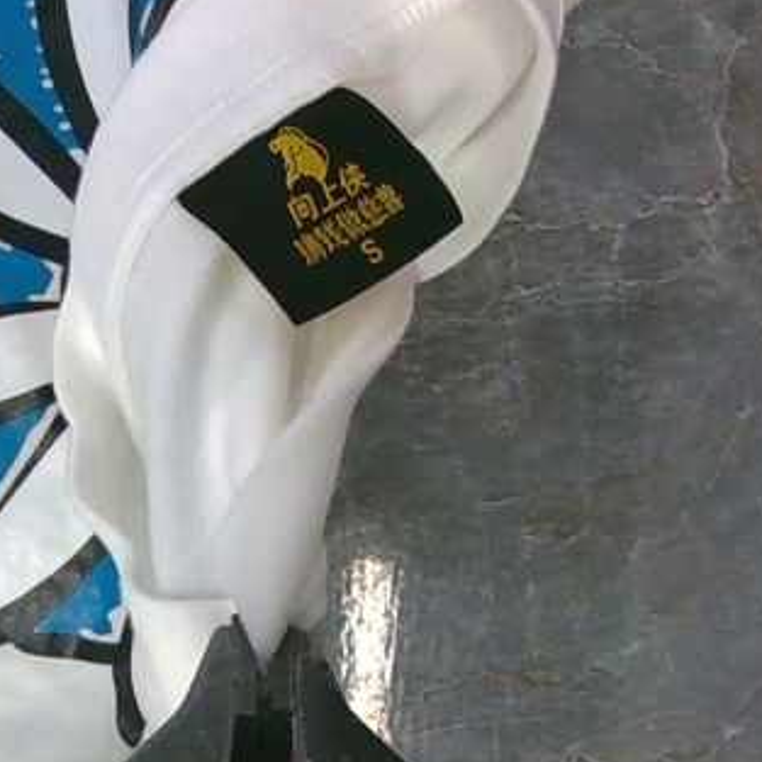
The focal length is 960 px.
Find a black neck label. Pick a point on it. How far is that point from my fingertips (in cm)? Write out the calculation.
Where the fingertips would meet: at (270, 651), depth ≈ 14.9 cm
Black neck label: at (327, 200), depth ≈ 14.6 cm
Forward = object depth - fingertip depth = 14.6 - 14.9 = -0.3 cm
Right of the fingertips ≈ 0.9 cm
Down from the fingertips ≈ -6.9 cm
Distance = √(forward² + right² + down²) = √((-0.3)² + 0.9² + (-6.9)²) = 7.0 cm
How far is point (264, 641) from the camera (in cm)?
14.0
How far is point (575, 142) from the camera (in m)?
0.26
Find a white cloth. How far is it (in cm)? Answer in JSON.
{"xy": [208, 407], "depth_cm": 14.5}
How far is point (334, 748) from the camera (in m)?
0.10
